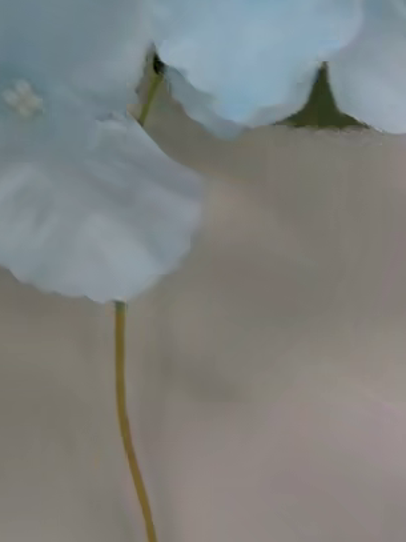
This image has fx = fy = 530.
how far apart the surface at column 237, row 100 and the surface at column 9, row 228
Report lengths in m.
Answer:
0.043
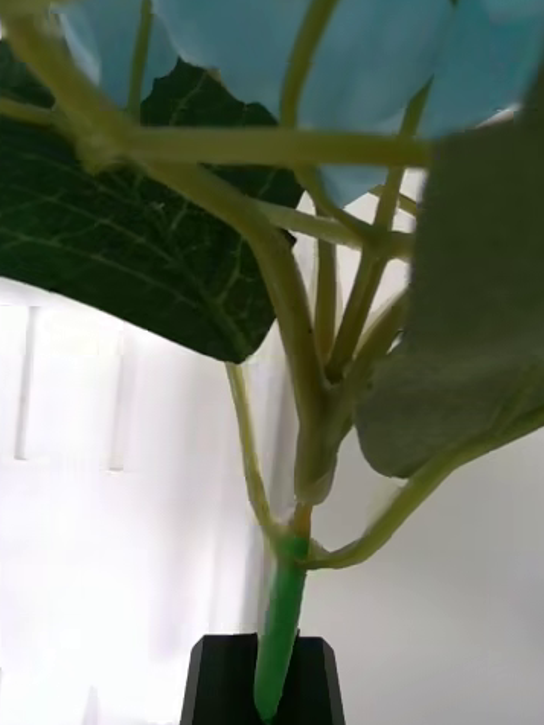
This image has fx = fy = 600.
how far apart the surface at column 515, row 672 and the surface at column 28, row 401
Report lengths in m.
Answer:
0.266
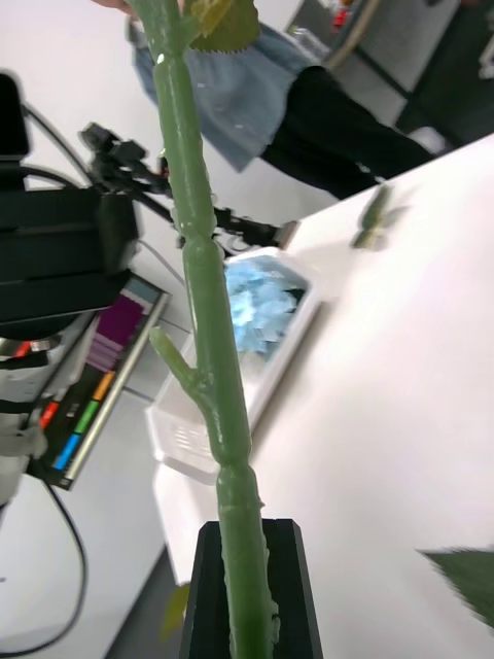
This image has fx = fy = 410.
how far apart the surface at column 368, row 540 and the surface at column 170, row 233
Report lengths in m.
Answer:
2.141
